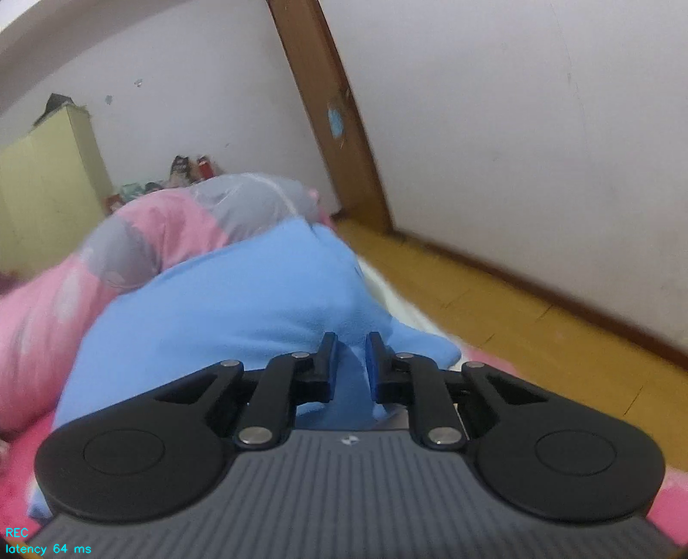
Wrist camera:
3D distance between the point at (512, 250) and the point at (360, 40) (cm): 117
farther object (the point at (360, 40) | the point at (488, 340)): point at (360, 40)
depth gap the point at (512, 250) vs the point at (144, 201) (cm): 47
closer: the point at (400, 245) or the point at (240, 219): point at (240, 219)
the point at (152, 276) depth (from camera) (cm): 59
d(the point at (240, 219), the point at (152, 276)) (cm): 23
